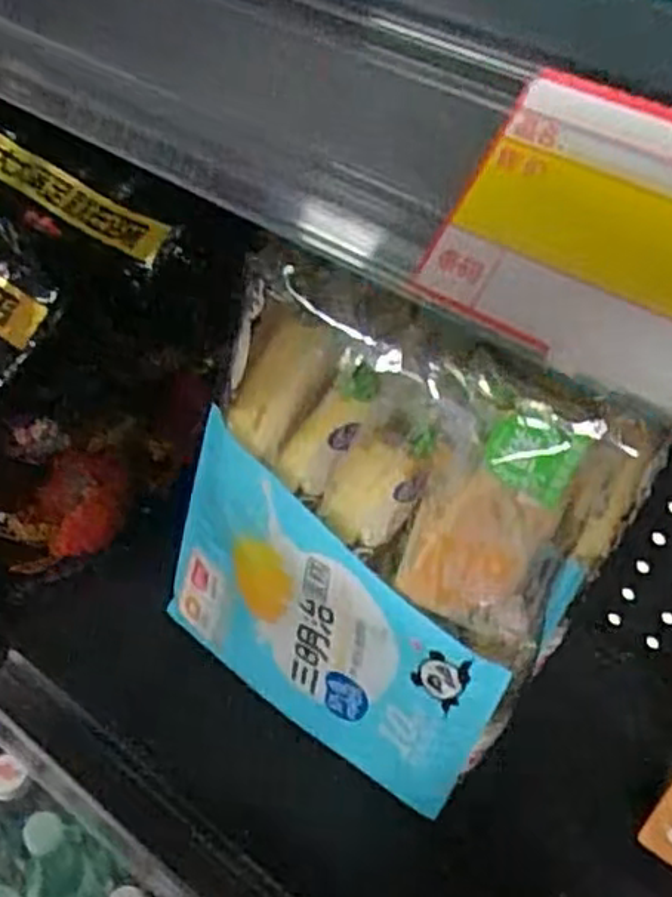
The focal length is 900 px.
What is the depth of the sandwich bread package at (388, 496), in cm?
41.7
